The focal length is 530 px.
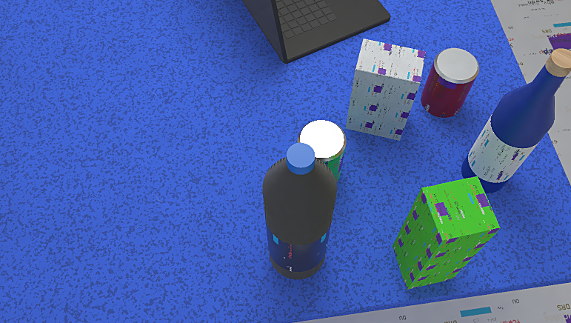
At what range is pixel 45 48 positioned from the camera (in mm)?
1028

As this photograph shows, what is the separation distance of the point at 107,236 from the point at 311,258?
1.104ft

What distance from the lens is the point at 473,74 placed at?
85.7 cm

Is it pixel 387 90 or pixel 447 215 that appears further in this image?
pixel 387 90

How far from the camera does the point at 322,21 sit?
3.412 feet

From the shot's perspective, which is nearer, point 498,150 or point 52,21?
point 498,150

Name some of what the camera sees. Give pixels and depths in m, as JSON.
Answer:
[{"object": "can", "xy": [449, 82], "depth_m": 0.857}, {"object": "bottle", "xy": [298, 212], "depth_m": 0.599}, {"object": "box", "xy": [383, 88], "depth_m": 0.812}]

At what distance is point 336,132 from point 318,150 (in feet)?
0.139

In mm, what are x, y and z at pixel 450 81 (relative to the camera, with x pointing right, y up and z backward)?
(267, 128, -855)

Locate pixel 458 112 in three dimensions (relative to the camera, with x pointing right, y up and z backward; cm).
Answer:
(31.2, 8.9, -95.3)

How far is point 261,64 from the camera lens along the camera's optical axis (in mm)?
1007

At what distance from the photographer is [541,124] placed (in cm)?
70.4

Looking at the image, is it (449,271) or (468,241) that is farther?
(449,271)

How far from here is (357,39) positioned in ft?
3.395

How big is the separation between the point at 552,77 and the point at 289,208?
360mm

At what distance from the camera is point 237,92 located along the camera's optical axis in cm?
97.7

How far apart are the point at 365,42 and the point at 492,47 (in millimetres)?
350

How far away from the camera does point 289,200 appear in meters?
0.592
